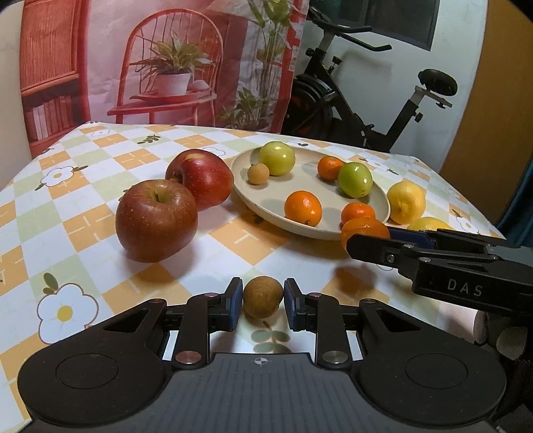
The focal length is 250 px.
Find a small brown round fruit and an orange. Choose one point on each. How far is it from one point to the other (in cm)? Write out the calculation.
Small brown round fruit: pixel (263, 295), depth: about 14.7 cm
Orange: pixel (363, 228), depth: about 18.0 cm
Offset across the image: about 8.6 cm
Depth offset = 18.0 - 14.7 = 3.3 cm
Distance = sqrt(offset across the image^2 + depth offset^2) = sqrt(8.6^2 + 3.3^2) = 9.2 cm
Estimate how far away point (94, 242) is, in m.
0.192
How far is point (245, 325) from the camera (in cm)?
16.2
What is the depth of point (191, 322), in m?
0.081
